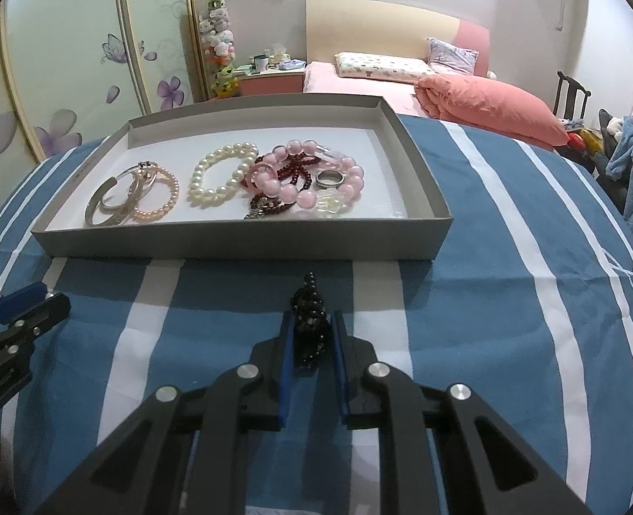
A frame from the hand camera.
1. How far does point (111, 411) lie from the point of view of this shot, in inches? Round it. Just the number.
4
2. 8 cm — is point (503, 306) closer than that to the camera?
no
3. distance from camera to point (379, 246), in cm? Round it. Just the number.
14
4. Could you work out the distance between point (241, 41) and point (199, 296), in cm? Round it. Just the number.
220
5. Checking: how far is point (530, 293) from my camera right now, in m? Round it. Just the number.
0.13
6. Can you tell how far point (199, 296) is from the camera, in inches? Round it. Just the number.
5
